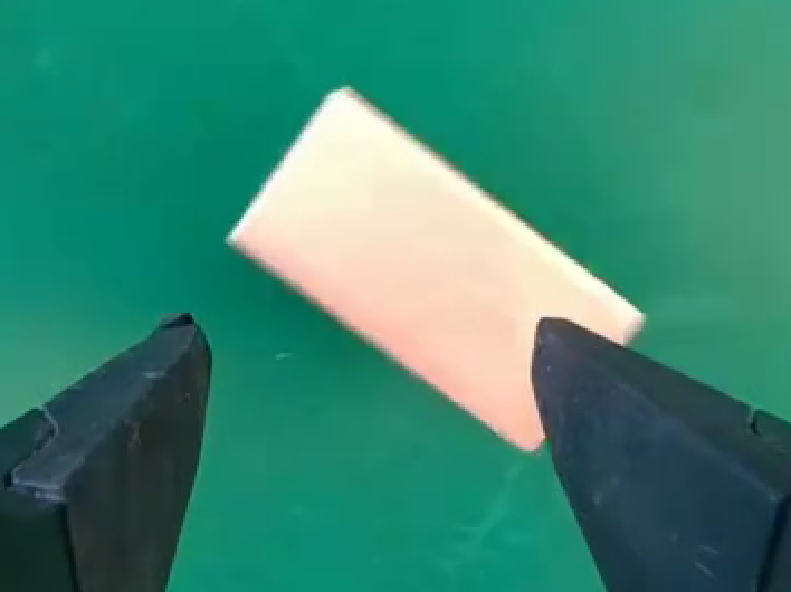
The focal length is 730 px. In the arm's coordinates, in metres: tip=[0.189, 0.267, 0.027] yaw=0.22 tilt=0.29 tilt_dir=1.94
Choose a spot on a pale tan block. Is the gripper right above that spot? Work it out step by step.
Pale tan block: pixel (436, 296)
Going straight down, the gripper lands at: (371, 325)
Offset right in the picture ≈ 0.011 m
Offset up in the picture ≈ 0.005 m
Picture right, in the arm's axes = (cos(yaw), sin(yaw)) = (cos(0.22), sin(0.22)) = (0.976, 0.218)
Picture up, in the arm's axes = (-sin(yaw), cos(yaw)) = (-0.218, 0.976)
Move = offset right * picture right + offset up * picture up = 0.011 * (0.976, 0.218) + 0.005 * (-0.218, 0.976) = (0.010, 0.007) m
Target = tip + move = (0.189, 0.267) + (0.010, 0.007) = (0.199, 0.274) m
Distance to move = sqrt(0.010^2 + 0.007^2) = 0.012 m
Lined up (within 0.02 m)? 0.012 < 0.02, so yes
